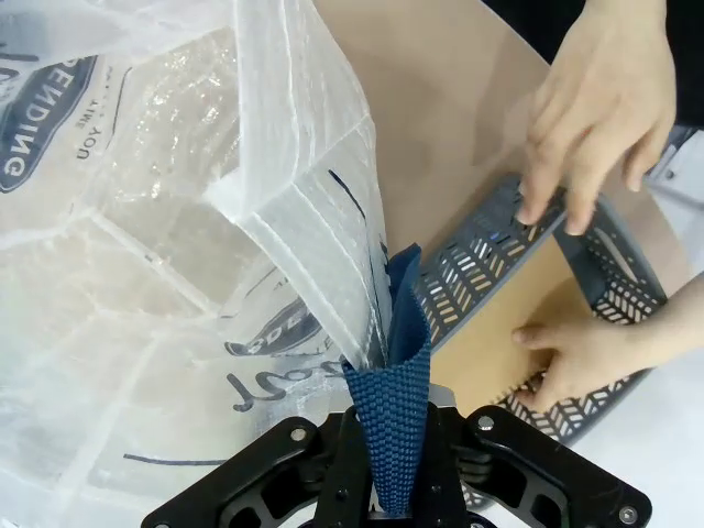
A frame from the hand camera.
Seen from the camera, the point at [433, 196] lies at a depth of 362 mm.
The actual distance between the point at [447, 240] and the point at [361, 67] is close to 177 mm.
The distance from the point at [433, 196] to the point at [461, 275] is 104 mm.
